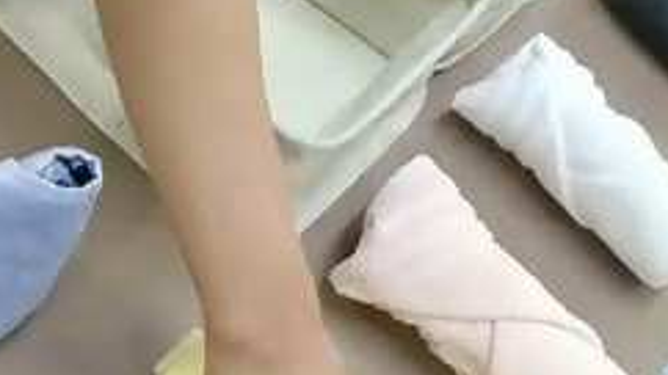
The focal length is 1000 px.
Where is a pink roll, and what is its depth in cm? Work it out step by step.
Position in the image: (429, 260)
Edge pixels: (453, 370), (540, 282)
Size in pixels = √((540 − 453)² + (370 − 282)²) = 124 px
Physical size ≈ 7.9 cm
Depth = focal length × physical size / size in pixels = 1000 × 7.9 / 124 = 63.7 cm
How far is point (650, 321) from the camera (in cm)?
73.9
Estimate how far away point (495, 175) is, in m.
0.744
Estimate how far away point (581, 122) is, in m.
0.697
